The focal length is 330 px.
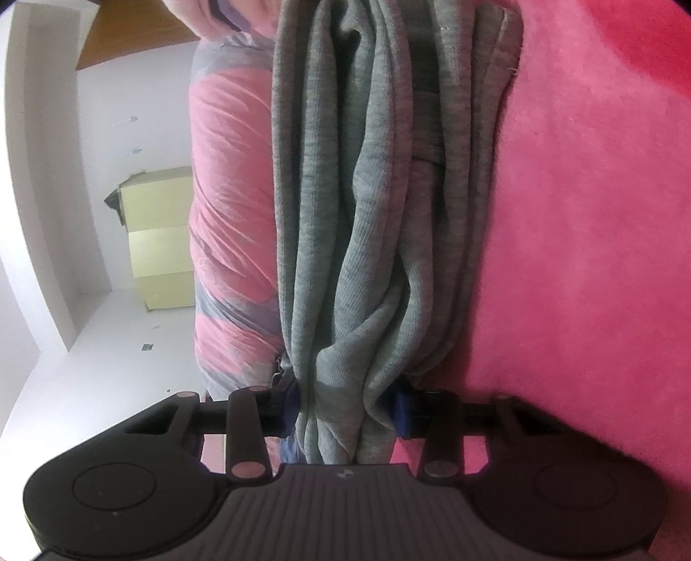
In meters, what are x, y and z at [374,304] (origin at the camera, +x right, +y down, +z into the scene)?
(0.009, 0.007, 0.101)

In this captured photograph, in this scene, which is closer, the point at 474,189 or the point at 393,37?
the point at 393,37

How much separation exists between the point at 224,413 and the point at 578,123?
0.429 ft

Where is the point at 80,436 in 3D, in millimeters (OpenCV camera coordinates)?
(-1661, 947, 1392)

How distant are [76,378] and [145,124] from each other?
200.7 centimetres

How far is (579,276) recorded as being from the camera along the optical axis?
0.262ft

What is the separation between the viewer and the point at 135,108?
195.0 cm

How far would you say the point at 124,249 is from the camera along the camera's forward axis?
249.5 centimetres

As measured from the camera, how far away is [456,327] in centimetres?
13.5

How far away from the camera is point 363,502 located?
0.153ft

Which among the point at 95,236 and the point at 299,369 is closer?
the point at 299,369

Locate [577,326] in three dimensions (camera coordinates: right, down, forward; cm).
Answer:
(7.0, 1.3, 8.2)

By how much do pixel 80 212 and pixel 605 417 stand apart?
327.6 cm

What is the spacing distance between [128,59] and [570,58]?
9.554 ft

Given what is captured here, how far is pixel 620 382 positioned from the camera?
65 millimetres

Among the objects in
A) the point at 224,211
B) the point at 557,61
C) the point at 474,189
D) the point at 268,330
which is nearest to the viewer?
the point at 557,61

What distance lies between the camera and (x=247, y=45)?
62.5 centimetres

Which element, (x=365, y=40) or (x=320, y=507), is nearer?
(x=320, y=507)

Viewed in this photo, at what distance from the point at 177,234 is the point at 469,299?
8.064 ft

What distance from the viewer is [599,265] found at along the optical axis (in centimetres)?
7.1

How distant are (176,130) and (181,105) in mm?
204

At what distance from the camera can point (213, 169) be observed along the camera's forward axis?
0.68 m

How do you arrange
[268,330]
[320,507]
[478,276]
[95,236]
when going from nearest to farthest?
[320,507]
[478,276]
[268,330]
[95,236]
